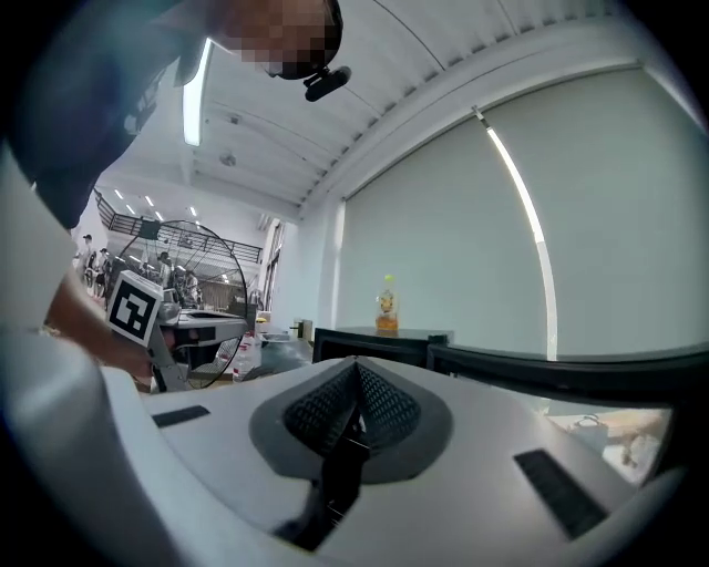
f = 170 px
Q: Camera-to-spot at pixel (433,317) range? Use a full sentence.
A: The spot at pixel (433,317) sits 0.97 meters from the camera.
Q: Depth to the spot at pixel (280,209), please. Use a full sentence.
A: The distance from the camera to the spot at pixel (280,209) is 2.66 meters.
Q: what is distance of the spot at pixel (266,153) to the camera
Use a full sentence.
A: In this image, the depth of the spot at pixel (266,153) is roughly 1.64 meters.
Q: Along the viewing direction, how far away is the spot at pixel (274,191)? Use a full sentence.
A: The estimated depth of the spot at pixel (274,191) from the camera is 2.40 meters.
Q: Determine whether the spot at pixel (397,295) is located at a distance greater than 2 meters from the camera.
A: no
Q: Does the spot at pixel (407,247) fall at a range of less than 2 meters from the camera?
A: yes
